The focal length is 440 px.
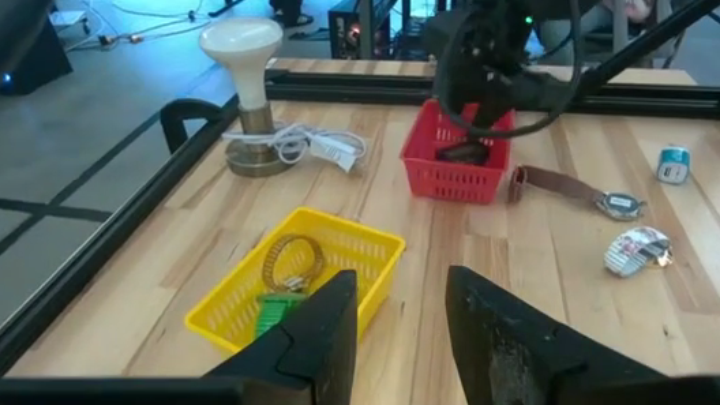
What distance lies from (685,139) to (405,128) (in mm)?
372

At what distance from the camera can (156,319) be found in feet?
1.284

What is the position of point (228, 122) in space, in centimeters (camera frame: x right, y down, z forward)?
(-19.7, -12.0, 66.7)

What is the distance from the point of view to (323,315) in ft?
0.252

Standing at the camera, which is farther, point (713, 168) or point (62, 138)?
point (62, 138)

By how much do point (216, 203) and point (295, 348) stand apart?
48.9cm

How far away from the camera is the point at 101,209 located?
196.7 centimetres

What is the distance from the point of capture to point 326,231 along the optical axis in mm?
407

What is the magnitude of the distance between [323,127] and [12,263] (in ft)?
5.592

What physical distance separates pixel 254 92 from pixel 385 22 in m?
2.207

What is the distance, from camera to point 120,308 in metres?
0.404

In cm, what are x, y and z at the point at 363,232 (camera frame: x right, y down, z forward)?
(0.3, 2.6, 38.8)

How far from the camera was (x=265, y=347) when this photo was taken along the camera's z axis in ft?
0.214

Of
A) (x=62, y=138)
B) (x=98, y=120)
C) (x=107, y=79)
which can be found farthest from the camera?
(x=107, y=79)

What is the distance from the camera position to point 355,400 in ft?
1.055

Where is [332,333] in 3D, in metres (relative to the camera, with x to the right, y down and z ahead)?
(-0.004, 0.021, 0.070)

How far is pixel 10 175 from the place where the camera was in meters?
2.254

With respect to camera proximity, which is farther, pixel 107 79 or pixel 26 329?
pixel 107 79

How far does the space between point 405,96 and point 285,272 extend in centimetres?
39.7

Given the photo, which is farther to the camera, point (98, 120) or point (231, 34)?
point (98, 120)

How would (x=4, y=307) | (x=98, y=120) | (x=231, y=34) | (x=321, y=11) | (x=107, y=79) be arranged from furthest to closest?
(x=321, y=11)
(x=107, y=79)
(x=98, y=120)
(x=4, y=307)
(x=231, y=34)

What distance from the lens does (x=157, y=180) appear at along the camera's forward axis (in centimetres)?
54.2

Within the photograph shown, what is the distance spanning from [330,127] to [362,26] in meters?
1.588
